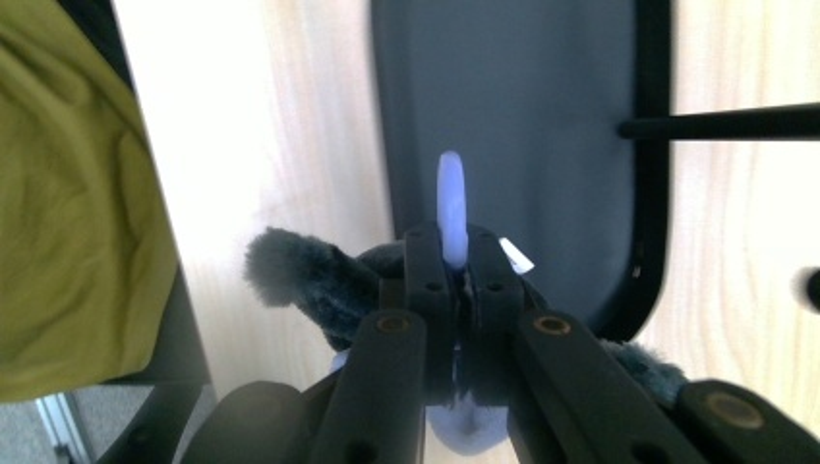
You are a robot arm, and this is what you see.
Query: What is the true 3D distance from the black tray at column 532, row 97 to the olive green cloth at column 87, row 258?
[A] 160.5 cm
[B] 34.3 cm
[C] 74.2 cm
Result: B
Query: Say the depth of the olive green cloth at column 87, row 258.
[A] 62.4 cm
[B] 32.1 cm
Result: B
